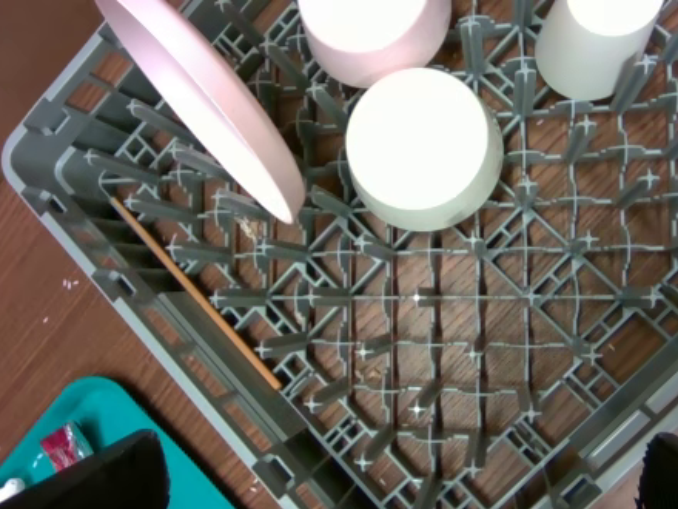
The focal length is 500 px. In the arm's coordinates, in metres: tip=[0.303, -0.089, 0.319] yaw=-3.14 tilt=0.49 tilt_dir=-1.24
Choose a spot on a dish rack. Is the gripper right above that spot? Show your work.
Dish rack: pixel (487, 349)
Where the gripper would land: (470, 330)
Offset right in the image ≈ 0.014 m
Offset up in the image ≈ -0.015 m
Image right, in the arm's axes = (cos(yaw), sin(yaw)) = (cos(-3.14), sin(-3.14)) = (-1.000, -0.002)
Image up, in the arm's axes = (-sin(yaw), cos(yaw)) = (0.002, -1.000)
Move = offset right * image right + offset up * image up = 0.014 * (-1.000, -0.002) + (-0.015) * (0.002, -1.000) = (-0.014, 0.015) m
New position = tip + move = (0.303, -0.089) + (-0.014, 0.015) = (0.289, -0.074) m
Length of the move = sqrt((-0.014)^2 + 0.015^2) = 0.021 m
Lined up (within 0.02 m)? 0.021 >= 0.02, so no
